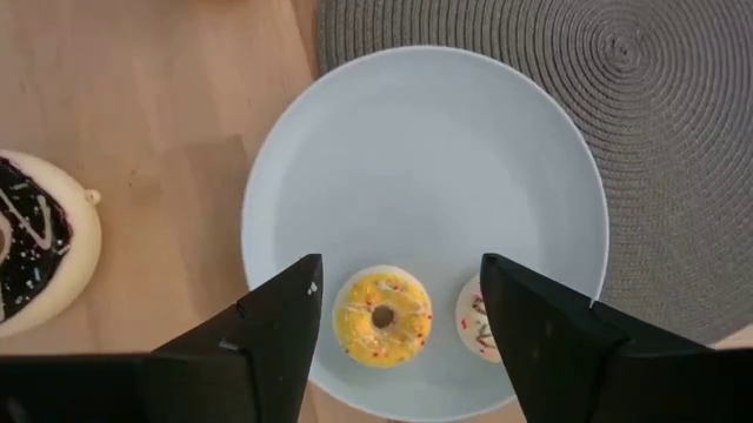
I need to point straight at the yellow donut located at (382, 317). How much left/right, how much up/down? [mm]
In its own frame, the gripper should go toward the yellow donut located at (382, 317) by 6 millimetres to the left and 66 millimetres down.
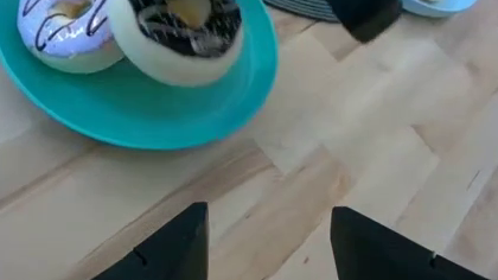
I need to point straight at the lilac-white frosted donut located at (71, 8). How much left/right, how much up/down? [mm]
In its own frame, the gripper should go toward the lilac-white frosted donut located at (71, 8) by 121 millimetres to the left and 60 millimetres up.
